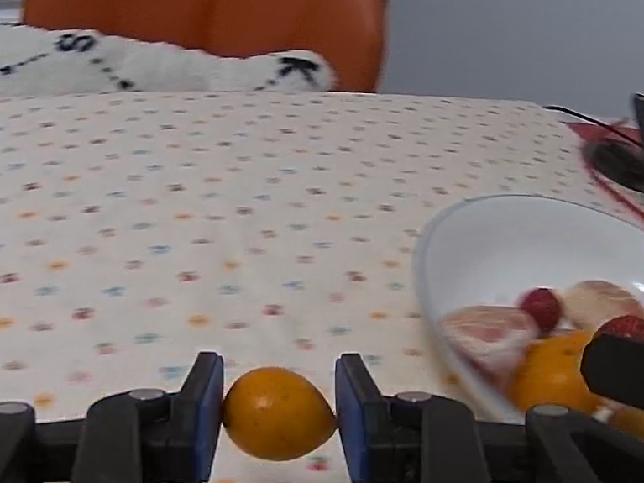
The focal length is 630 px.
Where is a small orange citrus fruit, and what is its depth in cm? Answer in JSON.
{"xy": [277, 415], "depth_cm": 13.8}
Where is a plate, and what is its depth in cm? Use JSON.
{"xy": [496, 248], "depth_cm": 33.0}
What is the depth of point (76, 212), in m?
0.339
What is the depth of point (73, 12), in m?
0.751
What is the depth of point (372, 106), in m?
0.540
